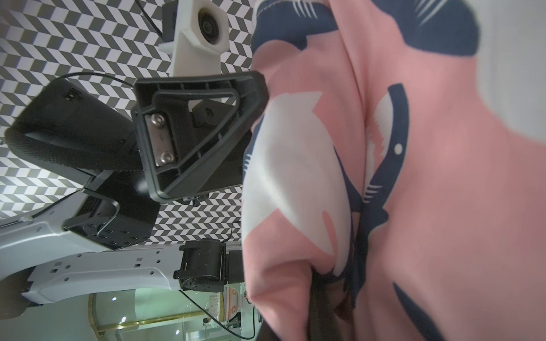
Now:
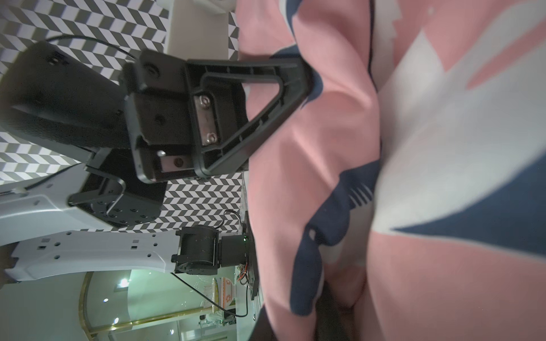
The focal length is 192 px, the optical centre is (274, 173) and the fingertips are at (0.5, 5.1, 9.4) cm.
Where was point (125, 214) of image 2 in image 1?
[116, 235]
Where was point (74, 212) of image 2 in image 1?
[69, 236]
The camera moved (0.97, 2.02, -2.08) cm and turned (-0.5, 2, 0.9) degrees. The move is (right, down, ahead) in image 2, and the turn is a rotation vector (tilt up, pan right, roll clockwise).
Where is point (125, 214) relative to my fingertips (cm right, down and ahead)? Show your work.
Match in image 1: (116, 235)
Lens distortion: small
Corrected for the turn = (116, 235) rotated by (0.5, -2, -0.9) degrees = (106, 238)
Disparity in y = 238 - 214 = 24 px
Pixels from centre = 238 - 173 = 65 px
Depth = (focal length × move down - pixels from centre × move ahead) / disparity = (192 × 2.02 - 65 × (-2.08)) / 24 = (387.84 - (-135.2)) / 24 = 523.04 / 24 = 21.8 cm
Right of the camera ≈ -17.1 cm
Down from the camera ≈ 4.4 cm
Offset = (right, down, depth) - fingertips = (-17.1, 4.4, 21.8) - (0.5, 5.1, 9.4) = (-17.6, -0.7, 12.4) cm
Between the fingers? no
